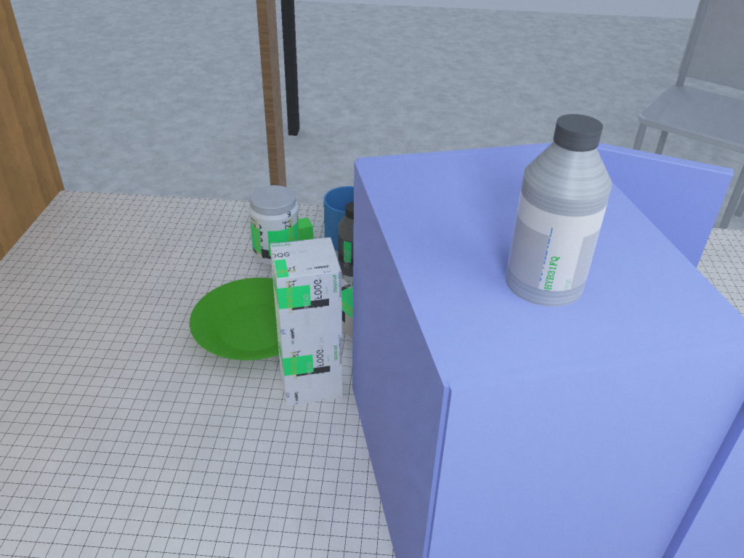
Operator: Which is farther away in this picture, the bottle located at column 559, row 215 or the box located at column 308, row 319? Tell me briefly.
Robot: Probably the box.
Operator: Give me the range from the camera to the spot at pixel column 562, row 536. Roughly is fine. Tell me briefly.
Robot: 58 cm or so.
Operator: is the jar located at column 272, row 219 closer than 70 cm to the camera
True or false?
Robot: false
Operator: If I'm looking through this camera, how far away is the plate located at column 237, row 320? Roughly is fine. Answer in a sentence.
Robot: Its depth is about 98 cm.
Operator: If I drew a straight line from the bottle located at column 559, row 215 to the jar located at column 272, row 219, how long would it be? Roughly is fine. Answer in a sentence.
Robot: I'd say 63 cm.
